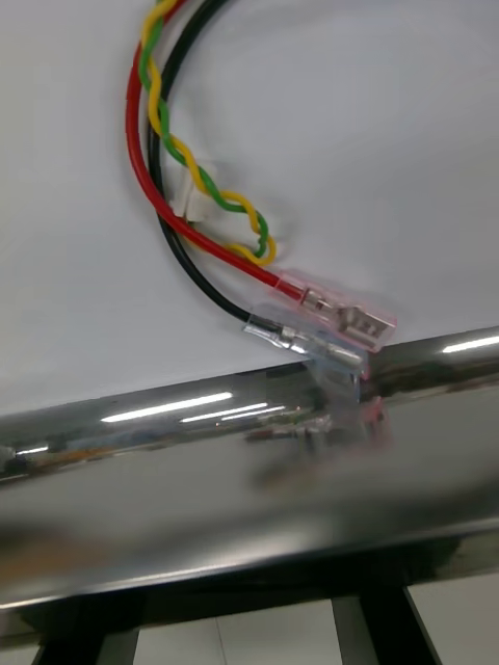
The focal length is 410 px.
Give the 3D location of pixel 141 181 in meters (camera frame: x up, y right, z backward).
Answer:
(0.022, -0.015, -0.061)

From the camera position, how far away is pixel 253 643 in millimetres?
113

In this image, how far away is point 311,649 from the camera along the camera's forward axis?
0.115 metres

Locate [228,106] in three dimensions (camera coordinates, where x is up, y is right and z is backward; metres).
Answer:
(0.033, -0.002, -0.059)

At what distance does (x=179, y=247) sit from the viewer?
6.6cm

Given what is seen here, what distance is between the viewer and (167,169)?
64 millimetres

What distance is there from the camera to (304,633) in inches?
4.40

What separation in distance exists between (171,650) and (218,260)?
11.3 cm

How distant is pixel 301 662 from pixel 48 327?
0.118 metres

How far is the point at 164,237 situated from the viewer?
0.068 metres

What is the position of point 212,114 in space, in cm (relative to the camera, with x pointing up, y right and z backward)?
(3.2, -0.4, -6.0)

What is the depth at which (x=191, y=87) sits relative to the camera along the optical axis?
0.198ft

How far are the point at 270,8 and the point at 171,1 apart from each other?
13 mm

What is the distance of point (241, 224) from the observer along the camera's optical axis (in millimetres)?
68

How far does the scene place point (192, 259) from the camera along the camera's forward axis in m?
0.070
